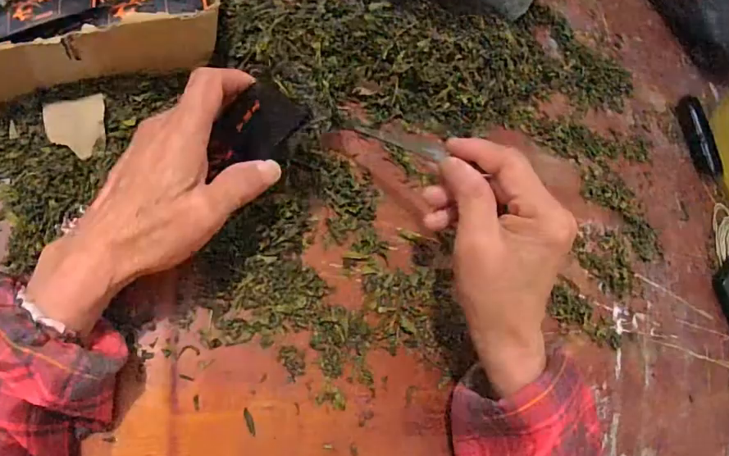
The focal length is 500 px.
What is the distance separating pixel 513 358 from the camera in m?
0.289

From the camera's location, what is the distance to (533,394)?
0.284 metres

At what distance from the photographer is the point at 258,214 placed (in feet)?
1.093

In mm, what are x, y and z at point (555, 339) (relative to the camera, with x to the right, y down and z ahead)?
(171, 89, 413)

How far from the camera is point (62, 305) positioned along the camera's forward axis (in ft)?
0.732

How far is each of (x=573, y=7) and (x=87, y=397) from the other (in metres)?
0.642

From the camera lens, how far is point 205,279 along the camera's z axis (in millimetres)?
321

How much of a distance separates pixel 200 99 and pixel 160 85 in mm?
89

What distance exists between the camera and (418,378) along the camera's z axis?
0.358 meters

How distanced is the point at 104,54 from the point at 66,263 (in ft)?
0.514

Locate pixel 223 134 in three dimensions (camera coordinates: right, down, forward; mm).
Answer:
(-93, -65, 329)

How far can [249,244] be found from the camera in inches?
13.06

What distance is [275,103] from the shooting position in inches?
13.49

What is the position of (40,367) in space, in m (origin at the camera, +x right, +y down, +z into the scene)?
(-0.162, 0.066, 0.207)

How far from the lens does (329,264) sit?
357 millimetres
